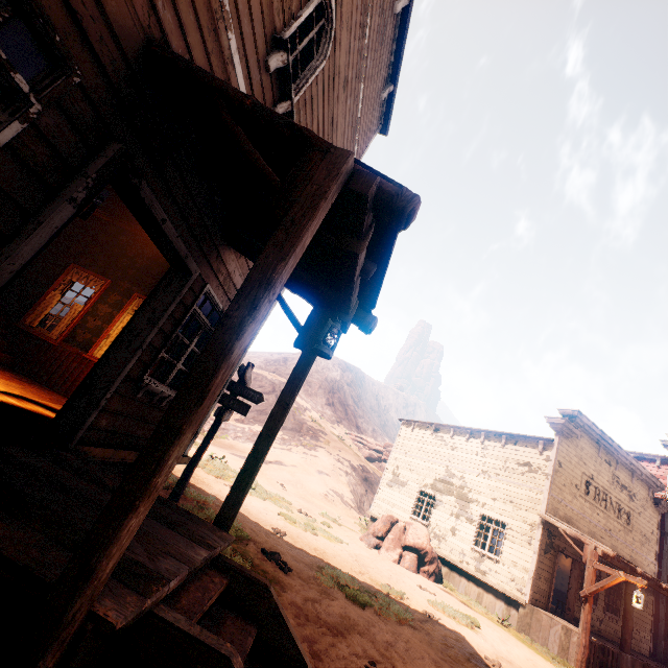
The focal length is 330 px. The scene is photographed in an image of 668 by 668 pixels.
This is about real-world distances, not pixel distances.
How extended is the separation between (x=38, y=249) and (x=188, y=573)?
236 centimetres

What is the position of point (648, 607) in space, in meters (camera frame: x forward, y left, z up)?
(16.12, -15.19, -13.23)

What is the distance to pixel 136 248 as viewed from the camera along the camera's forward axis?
7.86m

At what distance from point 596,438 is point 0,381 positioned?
20.7 m

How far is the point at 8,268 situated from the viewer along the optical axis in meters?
2.16

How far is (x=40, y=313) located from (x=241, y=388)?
4.50 meters

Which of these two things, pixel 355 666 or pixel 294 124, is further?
pixel 355 666

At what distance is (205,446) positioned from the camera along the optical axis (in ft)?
23.9

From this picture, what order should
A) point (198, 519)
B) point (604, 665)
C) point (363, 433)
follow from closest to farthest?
1. point (198, 519)
2. point (604, 665)
3. point (363, 433)

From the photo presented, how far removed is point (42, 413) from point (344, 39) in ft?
23.1

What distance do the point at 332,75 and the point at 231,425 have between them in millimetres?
34535

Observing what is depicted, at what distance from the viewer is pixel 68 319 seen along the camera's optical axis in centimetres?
706

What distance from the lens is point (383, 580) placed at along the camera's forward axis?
9.78 m

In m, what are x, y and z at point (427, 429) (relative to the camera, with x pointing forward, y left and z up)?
(20.77, -5.81, -5.94)

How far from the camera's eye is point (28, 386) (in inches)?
223

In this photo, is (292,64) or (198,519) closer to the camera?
(198,519)

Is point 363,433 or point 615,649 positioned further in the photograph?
point 363,433

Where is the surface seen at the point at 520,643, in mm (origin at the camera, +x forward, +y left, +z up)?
(10289, -5739, -9533)

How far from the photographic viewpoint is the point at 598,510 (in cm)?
1520

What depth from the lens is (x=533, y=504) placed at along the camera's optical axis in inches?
542

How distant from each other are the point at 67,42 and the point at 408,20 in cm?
822

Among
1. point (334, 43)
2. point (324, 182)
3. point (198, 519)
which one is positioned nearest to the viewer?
point (324, 182)

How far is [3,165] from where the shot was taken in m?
2.02
